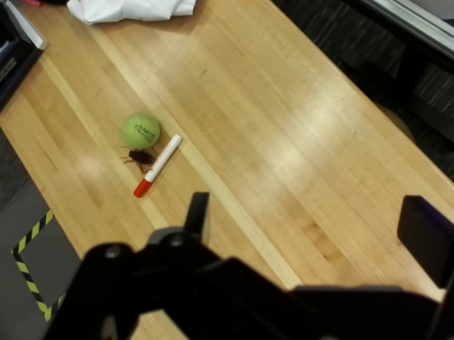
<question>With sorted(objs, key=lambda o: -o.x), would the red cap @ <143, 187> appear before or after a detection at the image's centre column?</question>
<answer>after</answer>
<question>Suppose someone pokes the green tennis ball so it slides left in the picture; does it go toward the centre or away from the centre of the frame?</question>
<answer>away from the centre</answer>
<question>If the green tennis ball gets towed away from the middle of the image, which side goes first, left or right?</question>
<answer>left</answer>
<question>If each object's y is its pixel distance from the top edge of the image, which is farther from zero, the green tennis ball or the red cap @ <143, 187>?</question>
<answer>the red cap</answer>
